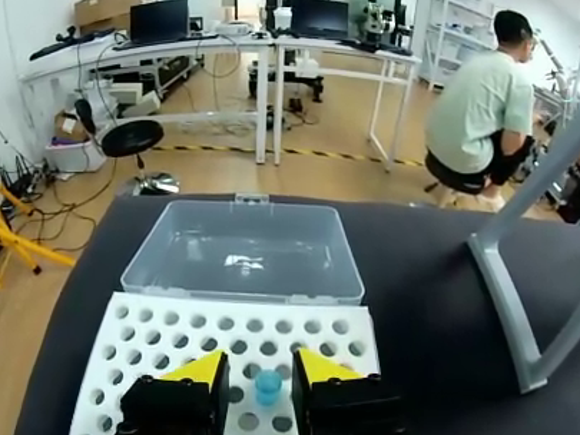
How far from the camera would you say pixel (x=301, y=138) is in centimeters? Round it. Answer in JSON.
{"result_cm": 210}
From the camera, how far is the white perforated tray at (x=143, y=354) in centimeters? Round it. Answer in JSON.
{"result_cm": 11}
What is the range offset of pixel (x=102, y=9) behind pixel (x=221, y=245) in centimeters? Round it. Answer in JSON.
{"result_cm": 155}
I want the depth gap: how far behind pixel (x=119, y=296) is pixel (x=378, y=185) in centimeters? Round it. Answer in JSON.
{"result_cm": 160}
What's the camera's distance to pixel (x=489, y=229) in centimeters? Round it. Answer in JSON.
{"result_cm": 25}
